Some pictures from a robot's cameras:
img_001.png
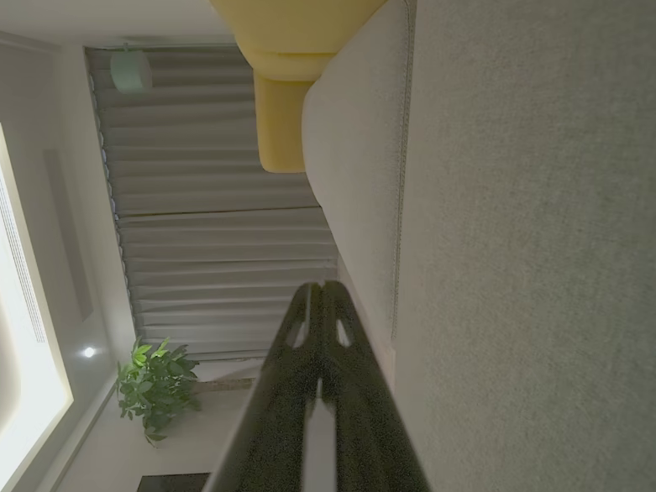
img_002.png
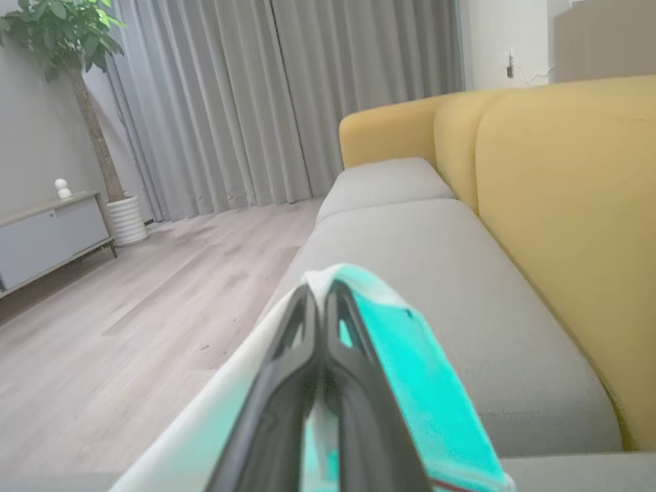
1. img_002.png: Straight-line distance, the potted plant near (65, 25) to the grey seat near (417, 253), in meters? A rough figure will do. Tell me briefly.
My estimate is 3.0 m.
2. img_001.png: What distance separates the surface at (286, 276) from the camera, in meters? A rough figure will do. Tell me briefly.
Roughly 4.0 m.
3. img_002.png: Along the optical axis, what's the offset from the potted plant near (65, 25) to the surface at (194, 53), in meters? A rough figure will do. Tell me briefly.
The surface at (194, 53) is 0.8 m farther back.
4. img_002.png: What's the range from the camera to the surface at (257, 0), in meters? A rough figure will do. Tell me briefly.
Looks like 3.3 m.
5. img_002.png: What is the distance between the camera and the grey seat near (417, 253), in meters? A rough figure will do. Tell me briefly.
1.0 m from the camera.
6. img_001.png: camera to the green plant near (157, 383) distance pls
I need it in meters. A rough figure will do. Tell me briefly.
Roughly 3.3 m.
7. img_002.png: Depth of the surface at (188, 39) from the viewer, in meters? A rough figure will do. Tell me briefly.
About 3.5 m from the camera.
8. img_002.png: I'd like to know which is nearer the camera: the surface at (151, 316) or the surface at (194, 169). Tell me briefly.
That would be the surface at (151, 316).
